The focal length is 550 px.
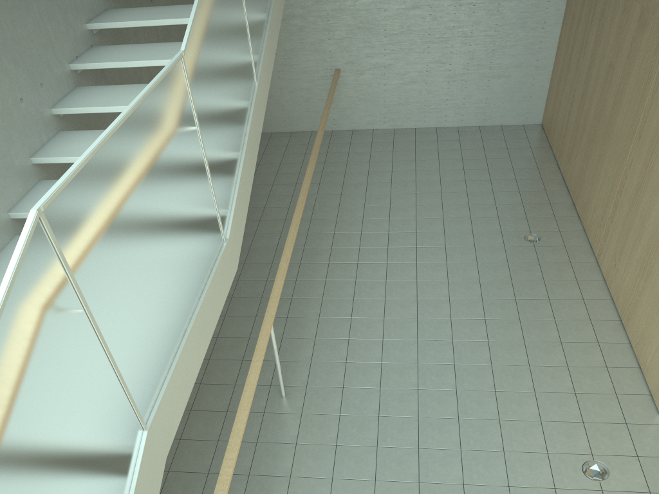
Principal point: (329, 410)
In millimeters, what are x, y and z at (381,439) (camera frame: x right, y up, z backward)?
(417, -231, -4349)

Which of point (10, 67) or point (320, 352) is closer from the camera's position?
point (10, 67)

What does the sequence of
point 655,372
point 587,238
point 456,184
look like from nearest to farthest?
point 655,372 → point 587,238 → point 456,184

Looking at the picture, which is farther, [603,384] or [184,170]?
[603,384]

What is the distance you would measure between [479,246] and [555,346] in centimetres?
176

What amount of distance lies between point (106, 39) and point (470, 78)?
528 cm

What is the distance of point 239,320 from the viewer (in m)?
5.51

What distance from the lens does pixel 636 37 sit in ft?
16.2

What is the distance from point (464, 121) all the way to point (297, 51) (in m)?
2.68

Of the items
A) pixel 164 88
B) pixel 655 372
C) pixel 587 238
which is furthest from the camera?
pixel 587 238

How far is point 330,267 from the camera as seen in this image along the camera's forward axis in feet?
19.8

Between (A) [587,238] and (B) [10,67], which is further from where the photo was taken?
(A) [587,238]

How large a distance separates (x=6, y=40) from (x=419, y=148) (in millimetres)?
5706

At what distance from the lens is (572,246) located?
6.00m

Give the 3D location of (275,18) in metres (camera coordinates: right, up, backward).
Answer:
(-0.44, 3.18, -4.44)

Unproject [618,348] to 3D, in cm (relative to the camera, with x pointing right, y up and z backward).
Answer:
(257, 56, -487)

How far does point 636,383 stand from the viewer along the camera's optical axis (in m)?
4.58

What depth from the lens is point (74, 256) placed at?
182 cm

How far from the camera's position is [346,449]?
4.31 metres

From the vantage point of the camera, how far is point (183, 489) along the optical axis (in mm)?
4154

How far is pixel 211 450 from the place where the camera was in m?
4.39

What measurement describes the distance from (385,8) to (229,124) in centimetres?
558

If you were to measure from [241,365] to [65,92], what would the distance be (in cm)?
254
